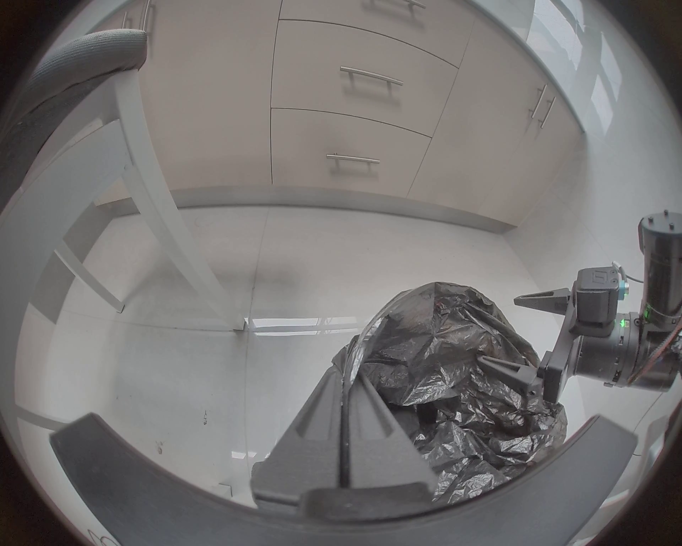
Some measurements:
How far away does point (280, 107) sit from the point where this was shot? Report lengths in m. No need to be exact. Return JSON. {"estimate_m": 0.34}
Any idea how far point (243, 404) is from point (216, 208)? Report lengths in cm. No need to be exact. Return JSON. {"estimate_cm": 63}
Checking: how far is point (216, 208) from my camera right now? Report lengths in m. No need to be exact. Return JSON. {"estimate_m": 0.57}
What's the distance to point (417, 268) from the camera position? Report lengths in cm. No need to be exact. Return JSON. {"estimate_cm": 57}
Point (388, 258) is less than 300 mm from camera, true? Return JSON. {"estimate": false}
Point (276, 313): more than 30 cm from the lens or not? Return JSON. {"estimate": true}
